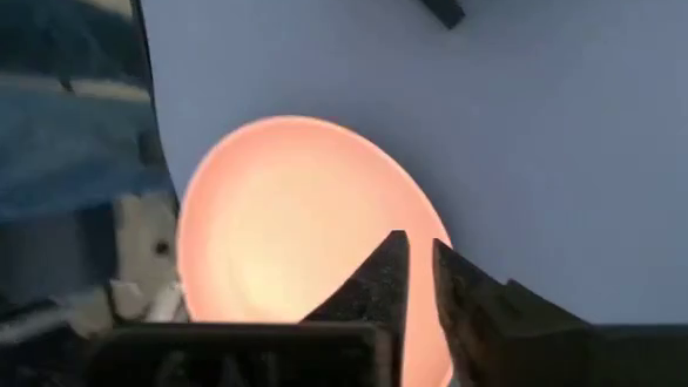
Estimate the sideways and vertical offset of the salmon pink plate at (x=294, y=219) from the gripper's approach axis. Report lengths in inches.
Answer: left 2.5 inches, then down 2.2 inches
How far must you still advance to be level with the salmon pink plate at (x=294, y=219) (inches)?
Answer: about 4.9 inches
